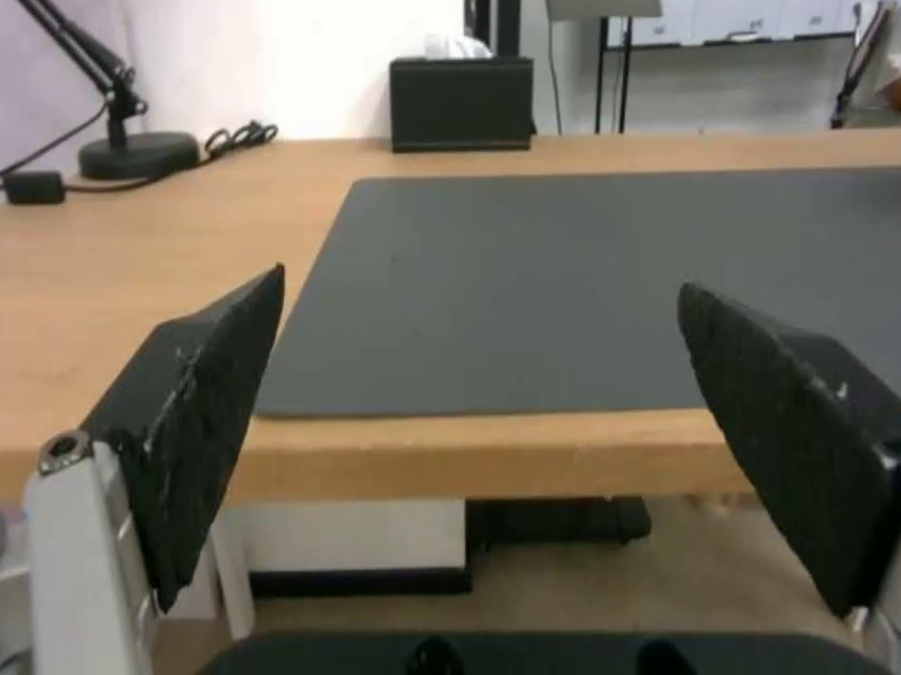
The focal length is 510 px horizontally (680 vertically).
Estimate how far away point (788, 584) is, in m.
1.164
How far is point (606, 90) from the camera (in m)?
2.980
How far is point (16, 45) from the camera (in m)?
0.788
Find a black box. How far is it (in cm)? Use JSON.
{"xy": [452, 105], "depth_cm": 72.7}
